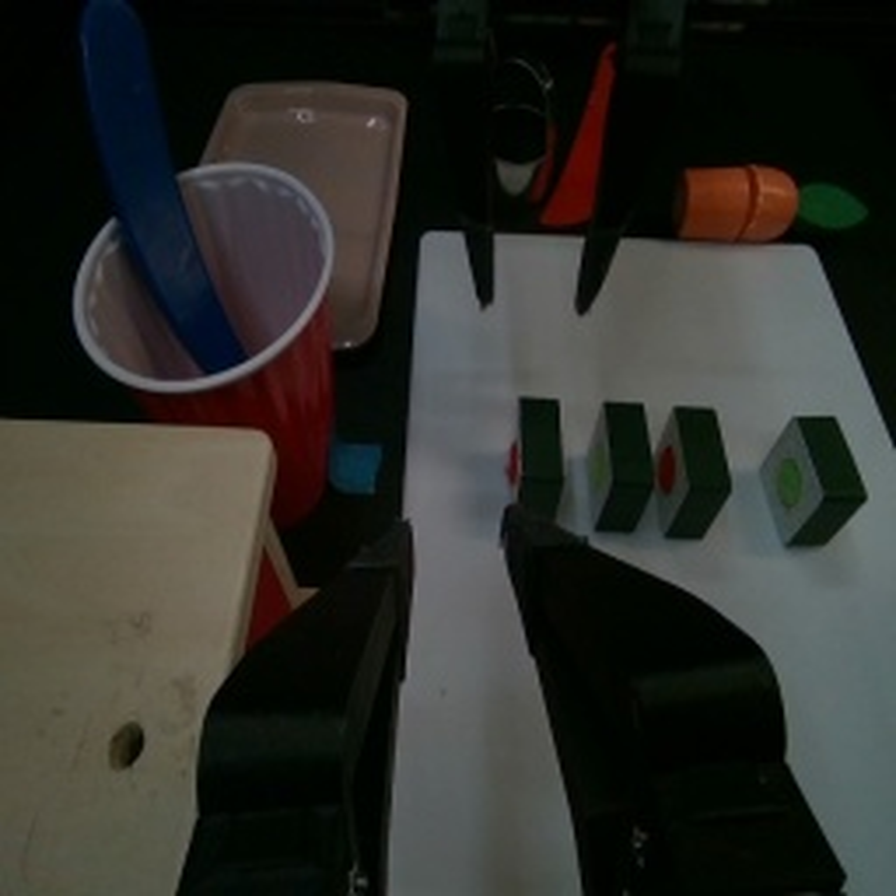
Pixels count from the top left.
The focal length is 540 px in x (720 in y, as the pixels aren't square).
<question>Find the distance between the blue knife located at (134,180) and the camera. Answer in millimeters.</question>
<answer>199 millimeters</answer>
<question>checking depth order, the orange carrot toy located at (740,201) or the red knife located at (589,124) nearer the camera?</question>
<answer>the orange carrot toy</answer>
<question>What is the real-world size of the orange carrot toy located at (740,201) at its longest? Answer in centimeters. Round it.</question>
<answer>7 centimeters</answer>
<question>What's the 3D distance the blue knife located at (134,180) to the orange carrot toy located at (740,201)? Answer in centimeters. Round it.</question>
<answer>32 centimeters</answer>
